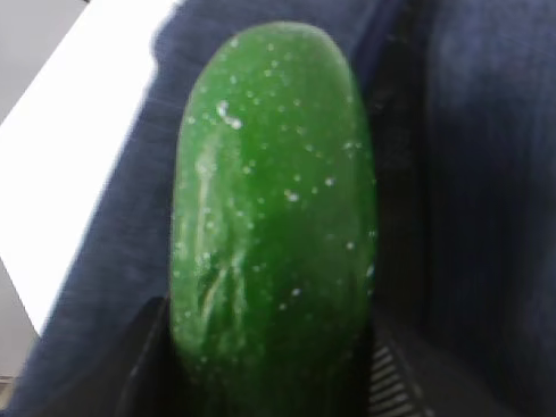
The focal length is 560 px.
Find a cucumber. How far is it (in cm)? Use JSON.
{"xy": [272, 189], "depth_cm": 9.0}
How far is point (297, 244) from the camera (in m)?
0.091
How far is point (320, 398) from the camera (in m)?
0.096
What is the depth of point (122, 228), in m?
0.128
